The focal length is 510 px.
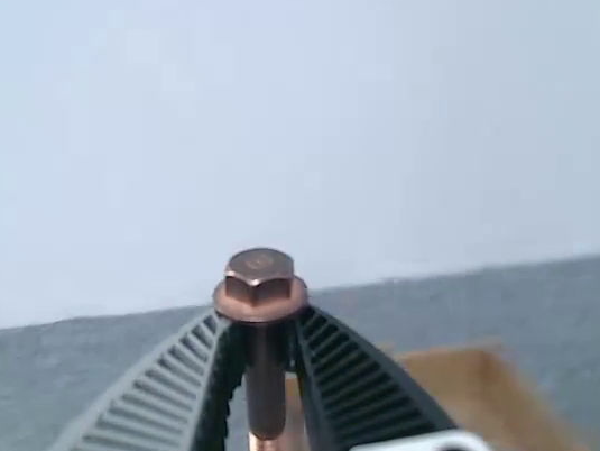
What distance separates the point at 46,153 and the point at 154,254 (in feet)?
0.396

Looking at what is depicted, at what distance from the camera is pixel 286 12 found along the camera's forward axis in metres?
0.368

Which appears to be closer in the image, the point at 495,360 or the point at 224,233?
the point at 495,360

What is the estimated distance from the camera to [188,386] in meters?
0.090

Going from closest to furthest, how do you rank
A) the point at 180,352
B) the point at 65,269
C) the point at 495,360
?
the point at 180,352 → the point at 495,360 → the point at 65,269

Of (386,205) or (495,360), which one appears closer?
(495,360)

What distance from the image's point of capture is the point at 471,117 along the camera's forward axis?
1.424 feet

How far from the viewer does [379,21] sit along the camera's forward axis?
38.2 cm

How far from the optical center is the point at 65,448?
0.079 metres

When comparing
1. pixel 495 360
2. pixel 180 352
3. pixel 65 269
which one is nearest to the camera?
pixel 180 352

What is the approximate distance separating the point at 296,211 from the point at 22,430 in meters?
0.261

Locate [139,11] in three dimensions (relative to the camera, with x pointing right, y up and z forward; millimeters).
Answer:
(-110, 147, 352)

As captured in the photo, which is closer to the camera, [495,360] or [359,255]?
[495,360]

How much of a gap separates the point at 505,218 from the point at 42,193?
416mm

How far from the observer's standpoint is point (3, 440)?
0.982ft

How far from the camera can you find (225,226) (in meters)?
0.453

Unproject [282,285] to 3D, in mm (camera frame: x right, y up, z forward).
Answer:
(-4, -13, 113)

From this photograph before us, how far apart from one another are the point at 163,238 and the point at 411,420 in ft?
1.290

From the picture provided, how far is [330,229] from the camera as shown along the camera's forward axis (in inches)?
18.60

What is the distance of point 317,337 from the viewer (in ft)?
0.336

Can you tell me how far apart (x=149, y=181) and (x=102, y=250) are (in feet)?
0.269

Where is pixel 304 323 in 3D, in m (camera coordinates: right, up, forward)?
(0.001, -0.021, 0.108)

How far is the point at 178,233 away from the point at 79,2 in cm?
19.3
